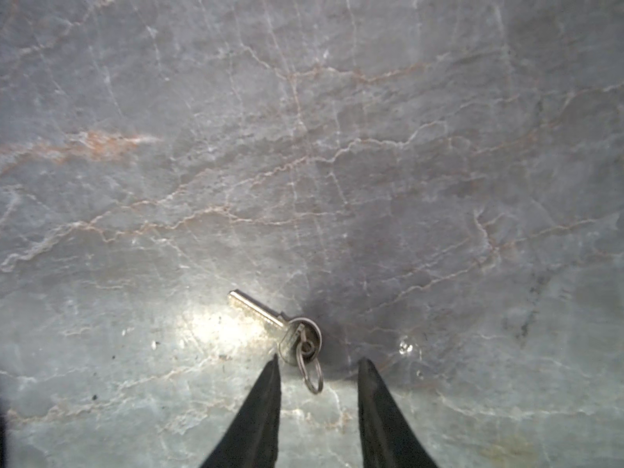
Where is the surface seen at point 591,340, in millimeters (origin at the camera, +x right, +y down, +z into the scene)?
(108, 39, 100)

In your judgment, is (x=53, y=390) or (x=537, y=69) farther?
(x=53, y=390)

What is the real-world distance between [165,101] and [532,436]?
19.4cm

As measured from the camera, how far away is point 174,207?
0.11 m

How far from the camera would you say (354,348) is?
11.0 centimetres

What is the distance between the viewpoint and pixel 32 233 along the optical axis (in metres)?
0.12

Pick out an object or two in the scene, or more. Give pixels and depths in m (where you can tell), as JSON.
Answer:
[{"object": "split ring", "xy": [315, 377]}, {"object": "key", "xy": [267, 315], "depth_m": 0.111}]

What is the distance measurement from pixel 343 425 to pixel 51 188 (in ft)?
0.51

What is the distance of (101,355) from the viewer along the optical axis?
0.12m

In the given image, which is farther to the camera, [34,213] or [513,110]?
[34,213]

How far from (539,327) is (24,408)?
23.0 cm

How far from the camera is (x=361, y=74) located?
9.3cm

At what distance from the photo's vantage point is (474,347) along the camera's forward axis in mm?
105

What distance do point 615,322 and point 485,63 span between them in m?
0.10

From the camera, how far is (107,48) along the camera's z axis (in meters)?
0.10

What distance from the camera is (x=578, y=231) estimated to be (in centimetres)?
9.4

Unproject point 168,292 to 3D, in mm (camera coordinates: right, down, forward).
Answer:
(-61, 23, 114)
